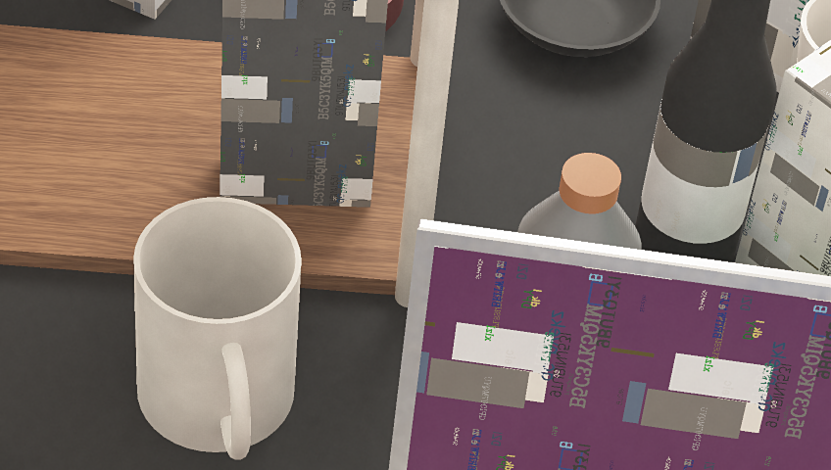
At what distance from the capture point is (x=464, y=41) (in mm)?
1510

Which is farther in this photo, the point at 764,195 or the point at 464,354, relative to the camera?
the point at 764,195

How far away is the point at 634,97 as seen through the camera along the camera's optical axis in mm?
1488

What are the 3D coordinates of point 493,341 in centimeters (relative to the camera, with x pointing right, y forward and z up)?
(3.7, 114.9, -5.1)

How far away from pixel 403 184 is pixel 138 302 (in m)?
0.230

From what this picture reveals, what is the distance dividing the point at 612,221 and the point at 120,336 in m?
0.295

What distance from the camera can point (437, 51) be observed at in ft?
3.973

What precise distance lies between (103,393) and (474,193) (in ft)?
0.855

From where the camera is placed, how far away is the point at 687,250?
4.470ft

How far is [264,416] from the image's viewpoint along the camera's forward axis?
1280 mm

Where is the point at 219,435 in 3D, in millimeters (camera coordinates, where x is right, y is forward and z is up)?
(-104, 1276, -106)

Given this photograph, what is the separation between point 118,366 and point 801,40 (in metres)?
0.438

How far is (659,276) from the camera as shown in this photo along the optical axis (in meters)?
1.116

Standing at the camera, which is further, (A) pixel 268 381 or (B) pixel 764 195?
(B) pixel 764 195

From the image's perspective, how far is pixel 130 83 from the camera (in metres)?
1.447

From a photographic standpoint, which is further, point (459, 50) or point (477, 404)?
point (459, 50)

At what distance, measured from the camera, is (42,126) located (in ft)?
4.653
